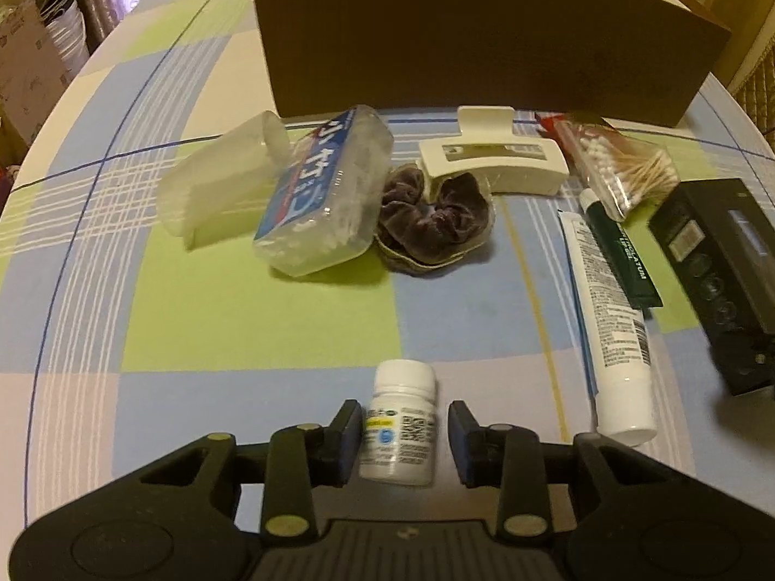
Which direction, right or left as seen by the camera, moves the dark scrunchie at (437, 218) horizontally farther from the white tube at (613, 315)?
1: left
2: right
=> 1
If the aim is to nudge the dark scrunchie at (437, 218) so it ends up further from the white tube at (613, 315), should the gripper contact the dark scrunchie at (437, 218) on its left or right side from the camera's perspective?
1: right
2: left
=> 1
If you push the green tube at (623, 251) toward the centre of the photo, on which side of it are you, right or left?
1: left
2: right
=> 2
